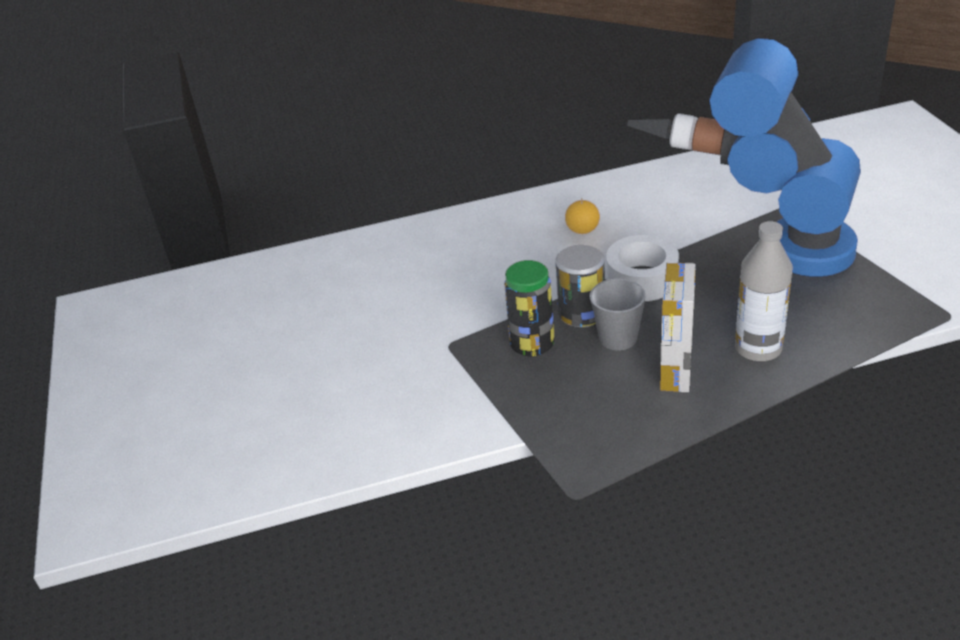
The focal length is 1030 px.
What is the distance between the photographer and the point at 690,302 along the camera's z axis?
1.353 meters

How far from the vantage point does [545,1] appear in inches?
164.21

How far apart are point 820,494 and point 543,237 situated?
0.862m

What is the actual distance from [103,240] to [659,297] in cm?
212.5

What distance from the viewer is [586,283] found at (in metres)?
1.530

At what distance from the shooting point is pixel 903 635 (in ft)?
6.143

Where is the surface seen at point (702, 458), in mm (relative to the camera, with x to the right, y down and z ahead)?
(488, 304, 2249)

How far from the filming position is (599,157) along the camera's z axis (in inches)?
129.05

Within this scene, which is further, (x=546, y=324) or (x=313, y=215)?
(x=313, y=215)

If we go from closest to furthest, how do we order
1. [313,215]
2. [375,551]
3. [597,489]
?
[597,489], [375,551], [313,215]

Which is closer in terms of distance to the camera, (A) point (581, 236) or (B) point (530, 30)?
(A) point (581, 236)

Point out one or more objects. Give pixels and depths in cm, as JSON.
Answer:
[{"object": "box", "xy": [677, 326], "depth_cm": 138.3}, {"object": "can", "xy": [578, 283], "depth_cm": 153.0}]

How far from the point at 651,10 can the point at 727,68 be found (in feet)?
8.454

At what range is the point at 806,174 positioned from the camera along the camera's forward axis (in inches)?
60.59

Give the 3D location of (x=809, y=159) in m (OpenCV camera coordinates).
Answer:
(0.497, -0.242, 1.546)

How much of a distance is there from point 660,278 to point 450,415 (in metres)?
0.405

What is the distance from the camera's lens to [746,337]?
1.478 metres

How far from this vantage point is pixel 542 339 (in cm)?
152.2
